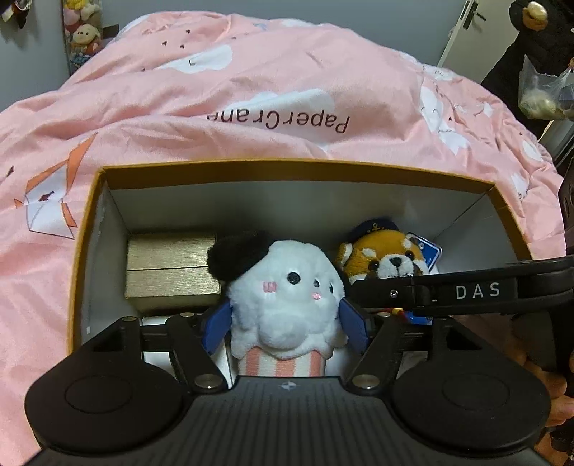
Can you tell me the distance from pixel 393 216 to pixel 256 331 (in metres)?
0.14

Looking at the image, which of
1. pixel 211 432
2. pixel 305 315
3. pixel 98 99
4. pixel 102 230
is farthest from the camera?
pixel 98 99

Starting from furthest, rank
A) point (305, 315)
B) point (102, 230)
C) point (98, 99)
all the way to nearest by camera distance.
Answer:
point (98, 99) → point (305, 315) → point (102, 230)

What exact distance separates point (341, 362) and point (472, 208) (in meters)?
0.19

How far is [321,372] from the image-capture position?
0.15m

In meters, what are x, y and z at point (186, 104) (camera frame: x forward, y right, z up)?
(0.274, -0.121, 0.162)

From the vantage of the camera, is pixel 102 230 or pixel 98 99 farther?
pixel 98 99

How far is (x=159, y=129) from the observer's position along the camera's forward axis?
226mm

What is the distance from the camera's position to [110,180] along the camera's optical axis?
0.375ft

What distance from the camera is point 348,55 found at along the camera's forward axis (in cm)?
32.6

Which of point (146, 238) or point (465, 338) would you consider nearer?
point (465, 338)

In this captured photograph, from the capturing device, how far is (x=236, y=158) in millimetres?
127

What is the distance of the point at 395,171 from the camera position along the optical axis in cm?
15.5

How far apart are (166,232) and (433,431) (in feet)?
0.55

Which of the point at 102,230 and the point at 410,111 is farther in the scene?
the point at 410,111

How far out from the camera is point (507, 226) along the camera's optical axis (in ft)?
0.58

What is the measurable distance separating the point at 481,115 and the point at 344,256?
0.80m

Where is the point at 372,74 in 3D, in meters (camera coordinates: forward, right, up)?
(0.314, 0.119, 0.234)

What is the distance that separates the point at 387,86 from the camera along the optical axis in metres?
0.31

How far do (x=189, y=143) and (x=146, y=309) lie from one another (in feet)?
0.54

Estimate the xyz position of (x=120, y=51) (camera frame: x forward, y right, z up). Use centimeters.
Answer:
(32.4, -30.6, 34.5)

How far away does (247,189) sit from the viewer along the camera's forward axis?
14.7 cm

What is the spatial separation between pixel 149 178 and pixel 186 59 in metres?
0.36
